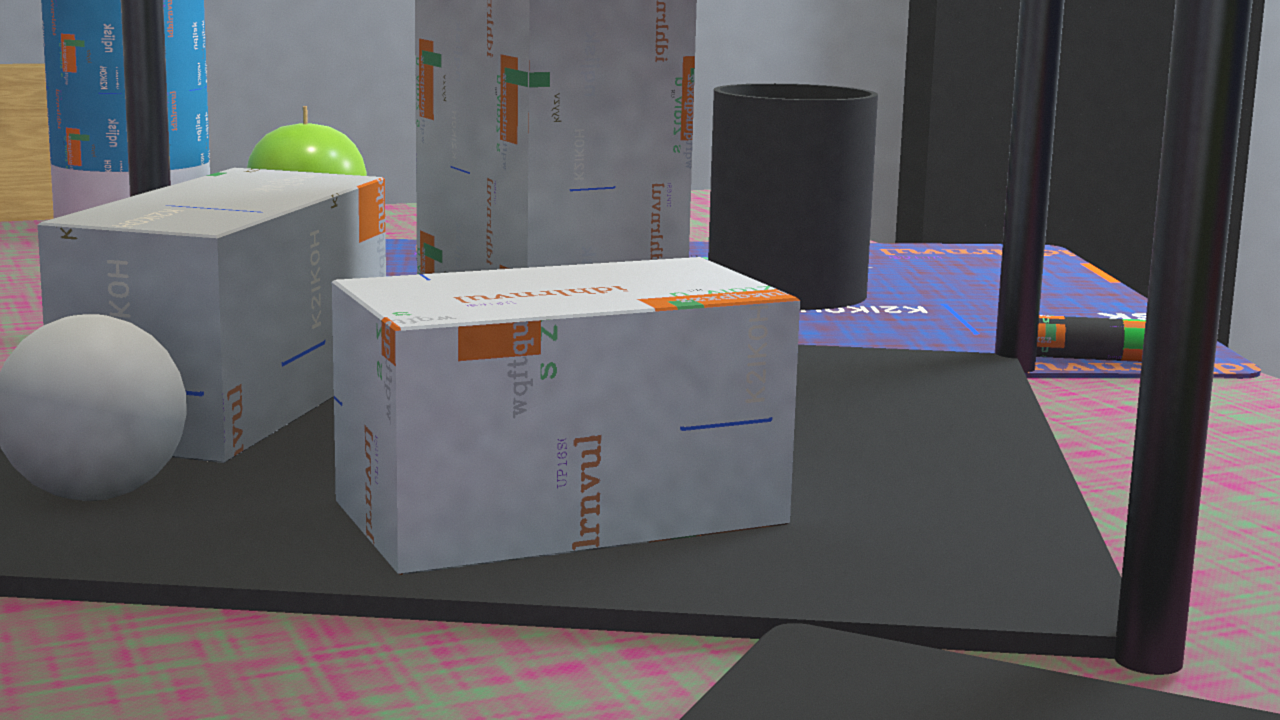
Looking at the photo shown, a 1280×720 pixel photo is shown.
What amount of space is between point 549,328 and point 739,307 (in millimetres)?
59

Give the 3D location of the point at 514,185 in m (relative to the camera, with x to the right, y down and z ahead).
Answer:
(-0.042, -0.059, 0.611)

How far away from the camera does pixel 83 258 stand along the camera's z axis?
0.589 m

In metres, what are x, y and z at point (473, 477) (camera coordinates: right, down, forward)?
(-0.046, 0.033, 0.501)

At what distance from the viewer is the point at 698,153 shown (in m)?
3.682

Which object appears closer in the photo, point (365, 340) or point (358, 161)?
point (365, 340)

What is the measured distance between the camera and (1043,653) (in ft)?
1.547

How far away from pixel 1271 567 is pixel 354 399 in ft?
0.917

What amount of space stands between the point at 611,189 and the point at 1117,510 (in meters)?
0.200

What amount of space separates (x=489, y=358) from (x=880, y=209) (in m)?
3.137

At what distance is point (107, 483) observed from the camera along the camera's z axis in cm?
53.7

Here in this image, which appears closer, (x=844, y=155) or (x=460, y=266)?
(x=460, y=266)

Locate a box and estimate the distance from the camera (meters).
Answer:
(225, 288), 0.583 meters

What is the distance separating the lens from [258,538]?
0.525 metres

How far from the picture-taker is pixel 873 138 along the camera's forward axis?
87.3cm

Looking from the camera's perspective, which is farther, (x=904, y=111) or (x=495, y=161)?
(x=904, y=111)

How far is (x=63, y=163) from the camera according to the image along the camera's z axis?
100.3 cm

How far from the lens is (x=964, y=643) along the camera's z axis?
473mm
